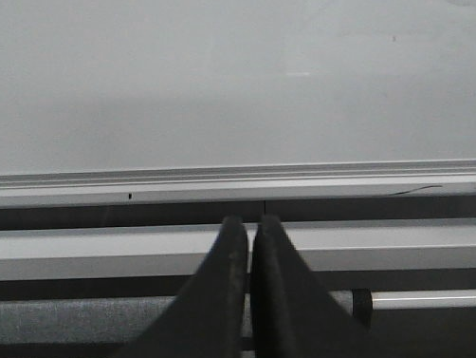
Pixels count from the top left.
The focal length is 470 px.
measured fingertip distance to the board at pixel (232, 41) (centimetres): 10.1
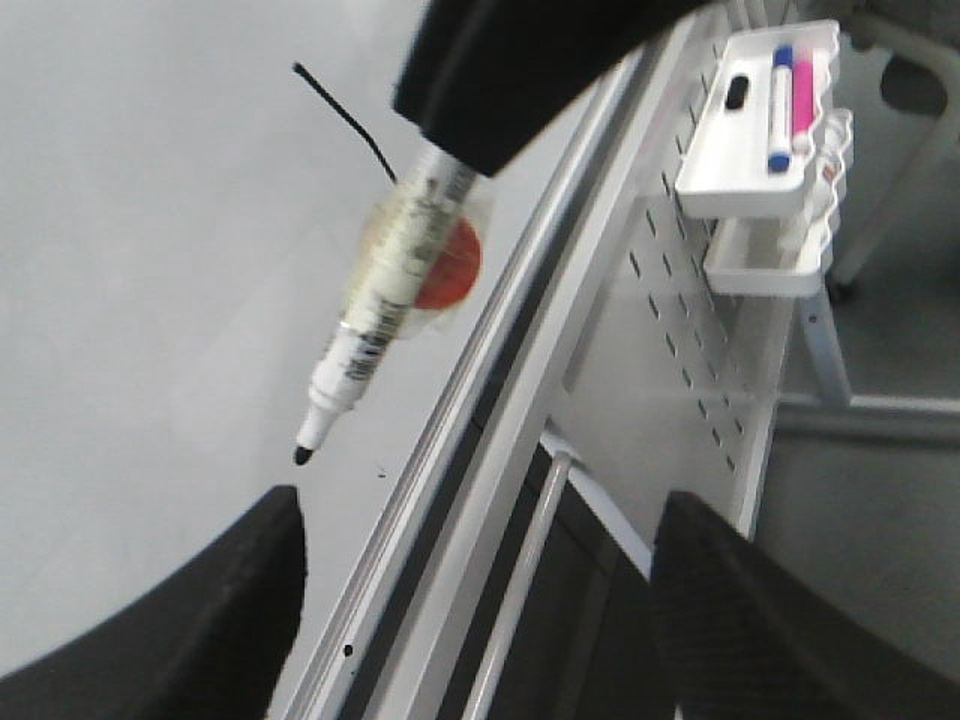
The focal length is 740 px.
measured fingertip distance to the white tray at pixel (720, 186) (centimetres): 43.7
